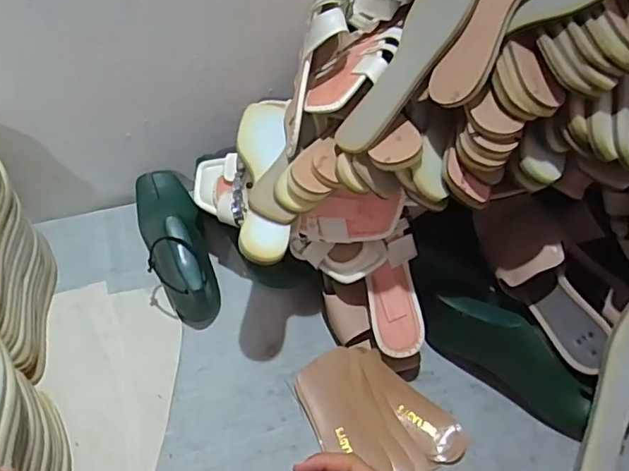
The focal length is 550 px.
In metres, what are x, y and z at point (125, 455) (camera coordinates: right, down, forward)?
(-0.203, 0.236, 0.569)

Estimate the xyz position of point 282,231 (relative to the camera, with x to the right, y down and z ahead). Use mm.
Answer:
(-34, -4, 564)

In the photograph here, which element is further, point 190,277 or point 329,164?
point 190,277

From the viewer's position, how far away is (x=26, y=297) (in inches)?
24.68

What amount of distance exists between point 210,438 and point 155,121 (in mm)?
407

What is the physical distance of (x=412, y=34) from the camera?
55.8 centimetres

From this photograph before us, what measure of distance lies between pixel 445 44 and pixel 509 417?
412 mm

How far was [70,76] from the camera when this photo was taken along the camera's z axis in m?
0.636

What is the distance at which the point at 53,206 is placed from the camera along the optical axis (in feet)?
2.497

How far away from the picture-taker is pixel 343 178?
1.822 feet

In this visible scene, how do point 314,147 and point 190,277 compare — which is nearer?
point 314,147

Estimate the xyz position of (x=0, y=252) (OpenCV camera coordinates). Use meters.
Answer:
(-0.344, 0.019, 0.574)

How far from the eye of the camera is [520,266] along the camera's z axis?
628 mm

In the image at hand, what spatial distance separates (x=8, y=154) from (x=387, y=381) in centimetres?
55.4

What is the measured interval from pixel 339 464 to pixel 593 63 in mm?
392

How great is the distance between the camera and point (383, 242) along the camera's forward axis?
0.660 metres

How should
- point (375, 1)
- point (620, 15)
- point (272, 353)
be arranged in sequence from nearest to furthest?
point (620, 15) < point (375, 1) < point (272, 353)

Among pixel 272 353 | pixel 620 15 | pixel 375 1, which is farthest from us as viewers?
pixel 272 353

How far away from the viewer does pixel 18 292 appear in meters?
0.606

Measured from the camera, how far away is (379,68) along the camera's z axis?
0.565 m

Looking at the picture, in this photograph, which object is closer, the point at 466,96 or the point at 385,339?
the point at 466,96

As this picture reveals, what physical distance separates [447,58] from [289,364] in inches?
15.17

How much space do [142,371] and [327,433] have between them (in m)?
0.227
